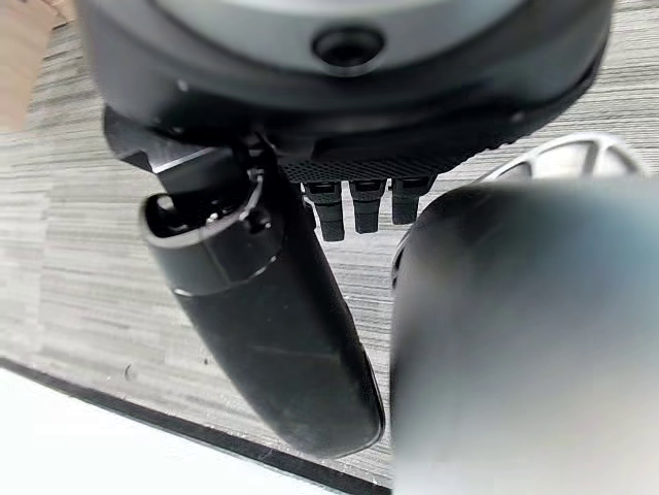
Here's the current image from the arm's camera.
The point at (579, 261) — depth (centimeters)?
6.9 cm

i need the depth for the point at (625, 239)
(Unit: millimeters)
69 mm

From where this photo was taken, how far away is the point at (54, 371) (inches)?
29.8 in

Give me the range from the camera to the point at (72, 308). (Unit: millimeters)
736 mm

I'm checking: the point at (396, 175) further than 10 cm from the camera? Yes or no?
no

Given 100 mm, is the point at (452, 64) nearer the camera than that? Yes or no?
yes

